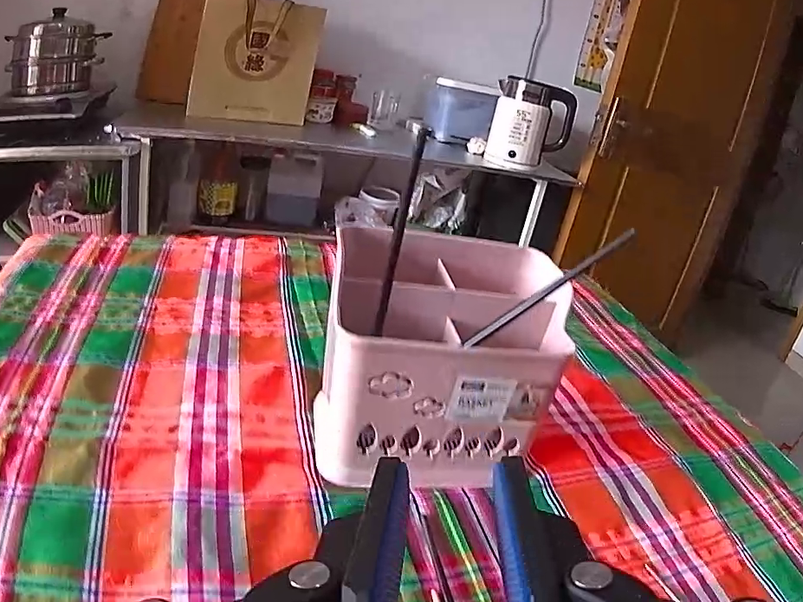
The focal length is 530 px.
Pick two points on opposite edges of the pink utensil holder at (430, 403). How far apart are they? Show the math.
Actual size ≈ 17.1 cm
Opposite edges: (428, 486), (462, 238)
Size in pixels = √((462 − 428)² + (486 − 238)²) = 250 px
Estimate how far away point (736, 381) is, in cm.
228.6
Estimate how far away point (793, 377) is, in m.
2.530
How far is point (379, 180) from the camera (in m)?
1.649
